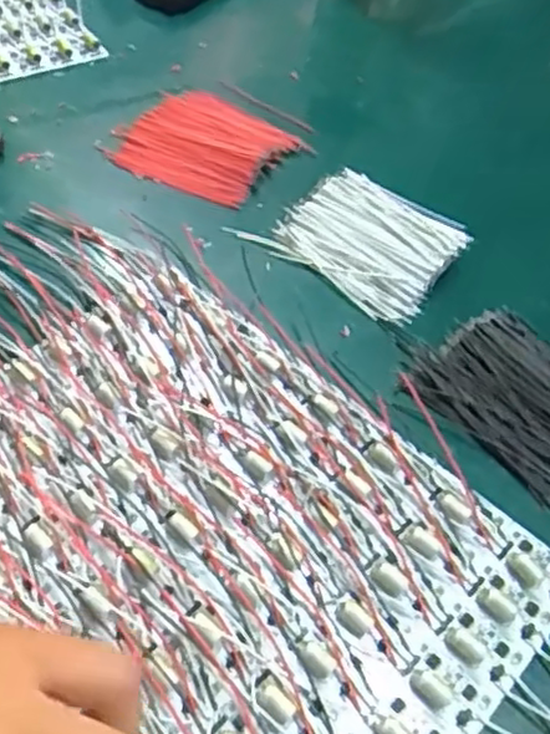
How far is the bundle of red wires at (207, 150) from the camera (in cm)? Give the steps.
Endpoints: (105, 153), (309, 147)
Real size ≈ 12.5 cm
Size in the image = √((309 − 105)² + (153 − 147)²) = 204 px
Focal length ≈ 770 px
Depth = focal length × real size / size in the image = 770 × 12.5 / 204 = 47.2 cm
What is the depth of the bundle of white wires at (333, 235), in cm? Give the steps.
Endpoints: (224, 228), (472, 240)
Real size ≈ 13.6 cm
Size in the image = √((472 − 224)² + (240 − 228)²) = 248 px
Depth = focal length × real size / size in the image = 770 × 13.6 / 248 = 42.2 cm
